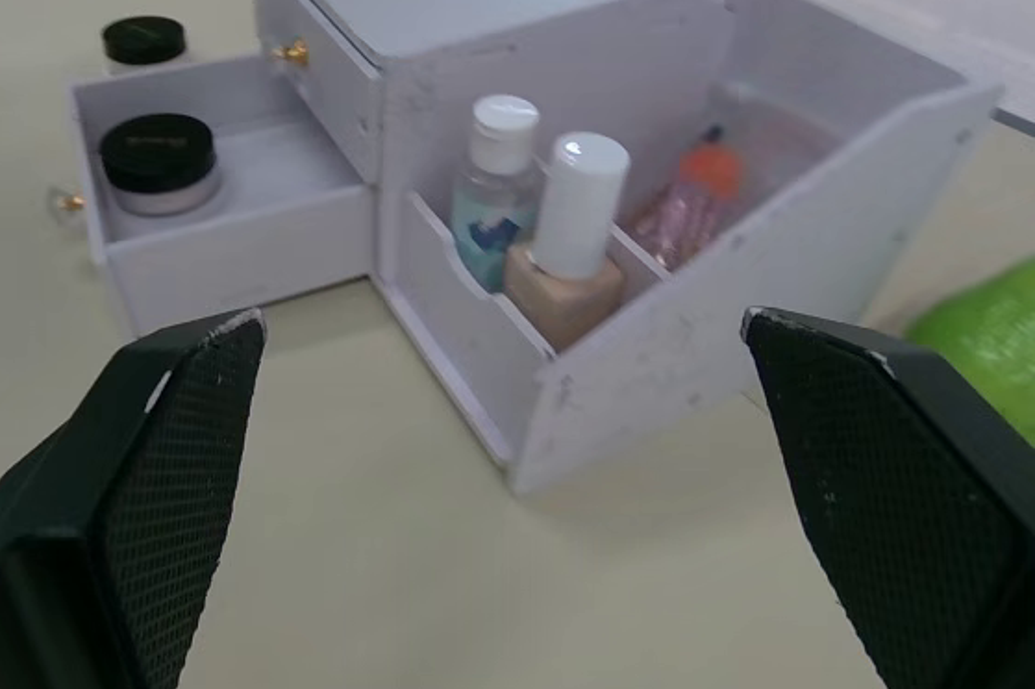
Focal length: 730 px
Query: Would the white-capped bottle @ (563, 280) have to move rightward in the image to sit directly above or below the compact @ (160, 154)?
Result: No.
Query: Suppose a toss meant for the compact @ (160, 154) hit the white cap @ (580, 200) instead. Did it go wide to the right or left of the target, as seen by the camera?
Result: Right.
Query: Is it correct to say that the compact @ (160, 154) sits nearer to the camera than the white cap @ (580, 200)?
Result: No.
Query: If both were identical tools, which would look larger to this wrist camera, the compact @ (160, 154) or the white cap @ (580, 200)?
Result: The white cap.
